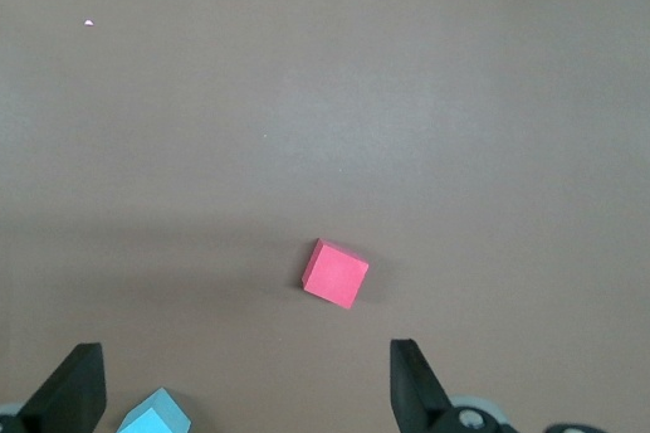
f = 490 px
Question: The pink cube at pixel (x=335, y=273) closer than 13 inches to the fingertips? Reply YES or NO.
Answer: NO

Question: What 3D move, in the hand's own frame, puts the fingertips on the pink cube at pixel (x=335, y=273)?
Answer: 3.1 inches right / 4.3 inches down / 15.7 inches forward

